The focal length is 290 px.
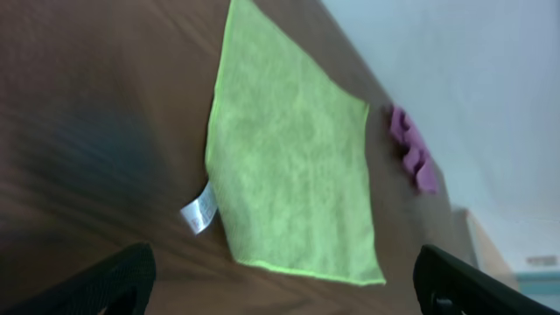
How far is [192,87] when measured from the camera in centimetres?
23.8

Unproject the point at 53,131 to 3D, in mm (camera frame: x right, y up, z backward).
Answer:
(-125, 14, -153)

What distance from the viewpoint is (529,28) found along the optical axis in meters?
0.59

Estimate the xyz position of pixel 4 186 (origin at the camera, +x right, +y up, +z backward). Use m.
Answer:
(-0.130, -0.013, -0.132)

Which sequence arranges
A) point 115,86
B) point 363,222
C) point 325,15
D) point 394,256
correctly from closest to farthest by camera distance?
point 115,86
point 363,222
point 394,256
point 325,15

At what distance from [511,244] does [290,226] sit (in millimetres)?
1727

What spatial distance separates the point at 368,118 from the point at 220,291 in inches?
18.42

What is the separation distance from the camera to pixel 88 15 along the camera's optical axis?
18.6cm

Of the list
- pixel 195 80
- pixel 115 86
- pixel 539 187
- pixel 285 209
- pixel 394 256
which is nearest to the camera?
pixel 115 86

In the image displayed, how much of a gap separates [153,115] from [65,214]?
84mm

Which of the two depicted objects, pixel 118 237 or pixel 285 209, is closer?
pixel 118 237

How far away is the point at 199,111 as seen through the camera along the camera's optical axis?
0.24 metres

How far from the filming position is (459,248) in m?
0.94

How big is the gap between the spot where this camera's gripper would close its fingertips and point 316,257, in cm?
22.7

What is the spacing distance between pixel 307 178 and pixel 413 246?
0.36 metres

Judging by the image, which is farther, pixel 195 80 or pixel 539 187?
pixel 539 187

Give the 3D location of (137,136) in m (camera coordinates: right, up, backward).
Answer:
(-0.097, 0.015, -0.189)

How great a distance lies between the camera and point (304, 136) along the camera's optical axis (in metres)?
0.36

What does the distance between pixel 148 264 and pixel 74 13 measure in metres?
0.18

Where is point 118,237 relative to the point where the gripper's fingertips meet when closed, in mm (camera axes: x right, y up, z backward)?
(-94, -12, -68)

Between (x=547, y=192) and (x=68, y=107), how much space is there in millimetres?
1484

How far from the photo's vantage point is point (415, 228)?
0.61 metres

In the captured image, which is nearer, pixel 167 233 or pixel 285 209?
pixel 167 233

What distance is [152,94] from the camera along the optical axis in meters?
0.21

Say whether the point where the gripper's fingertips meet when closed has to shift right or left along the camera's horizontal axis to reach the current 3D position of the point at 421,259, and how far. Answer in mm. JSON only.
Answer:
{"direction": "right", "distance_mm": 46}

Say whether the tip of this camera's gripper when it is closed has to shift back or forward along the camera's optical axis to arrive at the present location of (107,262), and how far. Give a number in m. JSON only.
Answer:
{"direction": "back", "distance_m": 0.020}

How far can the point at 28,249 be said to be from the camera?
5.21 inches
